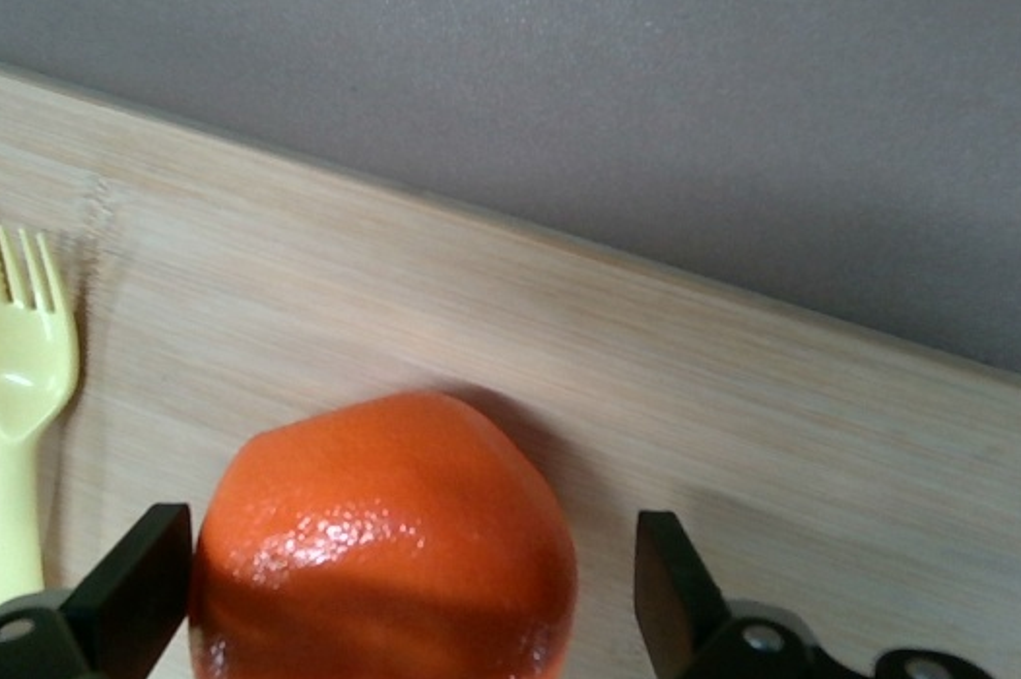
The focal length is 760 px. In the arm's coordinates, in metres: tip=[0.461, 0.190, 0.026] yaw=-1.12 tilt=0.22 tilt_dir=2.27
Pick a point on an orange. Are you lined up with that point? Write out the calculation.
Orange: at (385, 569)
Spot straight below the gripper: (415, 552)
Error right in the picture ≈ 0.006 m, ignoring height (the point only appears left of the landing spot because of the viewpoint)
Error up in the picture ≈ 0.016 m, ignoring height (the point only appears below the landing spot because of the viewpoint)
Picture right, in the arm's axes = (cos(yaw), sin(yaw)) = (cos(-1.12), sin(-1.12)) = (0.436, -0.900)
Picture up, in the arm's axes = (-sin(yaw), cos(yaw)) = (0.900, 0.436)
Move = error right × picture right + error up × picture up = 0.006 × (0.436, -0.900) + 0.016 × (0.900, 0.436) = (0.017, 0.002) m
Target = tip + move = (0.461, 0.190) + (0.017, 0.002) = (0.478, 0.192) m
Length of the move = √(0.017² + 0.002²) = 0.017 m
Lined up (within 0.02 m)? 0.017 < 0.02, so yes
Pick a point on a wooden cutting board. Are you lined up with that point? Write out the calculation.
Wooden cutting board: at (872, 484)
Spot straight below the gripper: (415, 552)
Error right in the picture ≈ 0.097 m
Error up in the picture ≈ 0.015 m
Picture right, in the arm's axes = (cos(yaw), sin(yaw)) = (cos(-1.12), sin(-1.12)) = (0.436, -0.900)
Picture up, in the arm's axes = (-sin(yaw), cos(yaw)) = (0.900, 0.436)
Move = error right × picture right + error up × picture up = 0.097 × (0.436, -0.900) + 0.015 × (0.900, 0.436) = (0.056, -0.081) m
Target = tip + move = (0.461, 0.190) + (0.056, -0.081) = (0.517, 0.109) m
Length of the move = √(0.056² + (-0.081)²) = 0.098 m
Lined up (within 0.02 m)? 0.098 ≥ 0.02, so no
